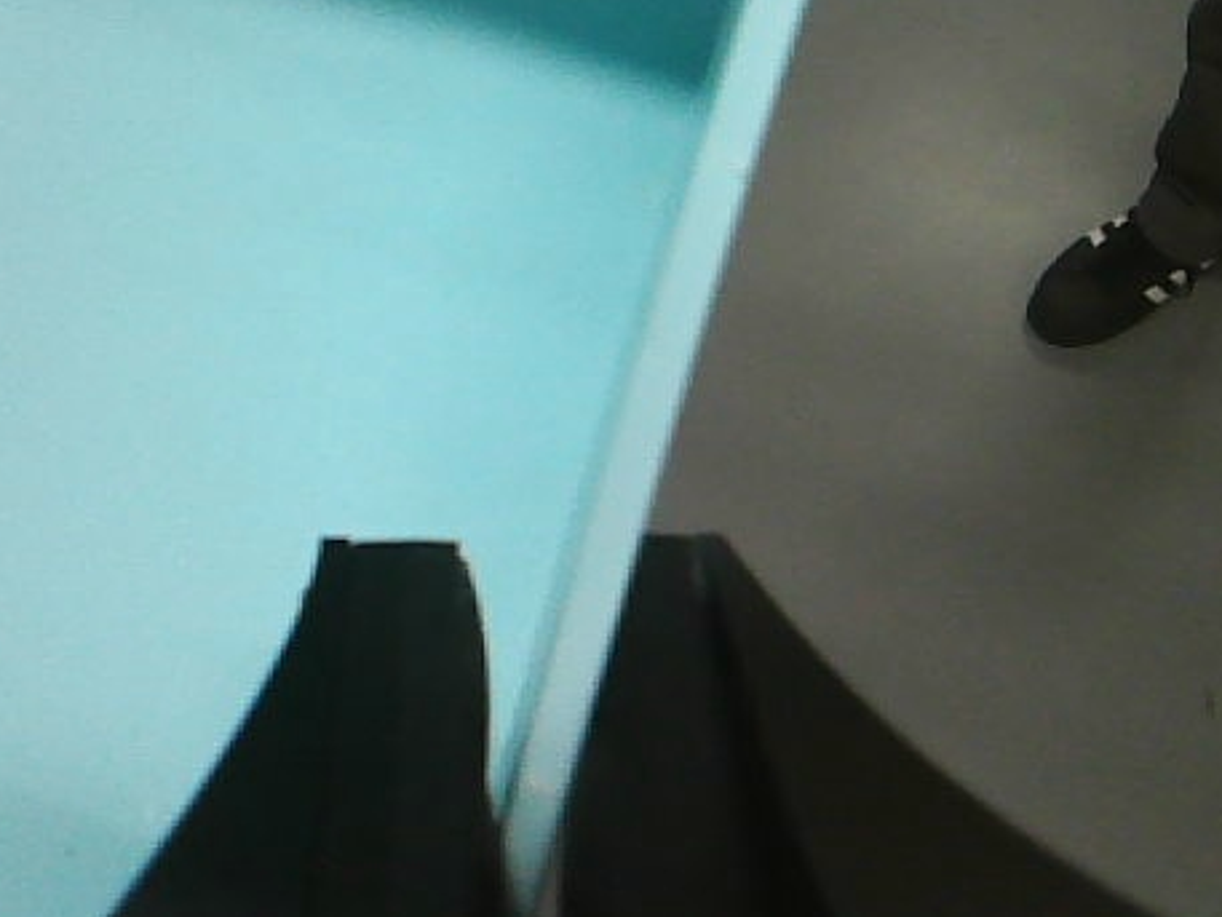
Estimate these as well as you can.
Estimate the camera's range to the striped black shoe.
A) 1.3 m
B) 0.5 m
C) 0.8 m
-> A
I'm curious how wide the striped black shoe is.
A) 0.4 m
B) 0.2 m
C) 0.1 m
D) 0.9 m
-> C
